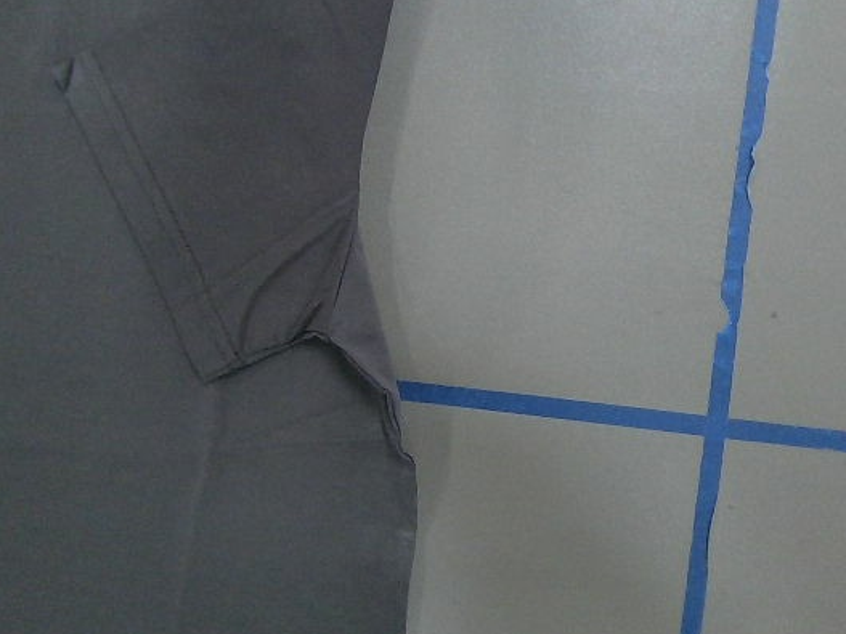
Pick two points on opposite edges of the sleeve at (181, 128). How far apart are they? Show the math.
Real size ≈ 14.1 cm
Edges: (80, 125), (362, 136)
Apparent size = √((362 − 80)² + (136 − 125)²) = 282 px
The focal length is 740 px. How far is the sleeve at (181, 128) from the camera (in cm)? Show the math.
Distance from the camera = focal length × real size ÷ apparent size = 740 × 14.1 ÷ 282 = 37.0 cm
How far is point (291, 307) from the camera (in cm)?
36.0
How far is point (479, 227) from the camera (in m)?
0.361
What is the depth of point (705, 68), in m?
0.355
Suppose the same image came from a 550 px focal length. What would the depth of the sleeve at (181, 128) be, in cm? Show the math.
Distance from the camera = focal length × real size ÷ apparent size = 550 × 14.1 ÷ 282 = 27.5 cm
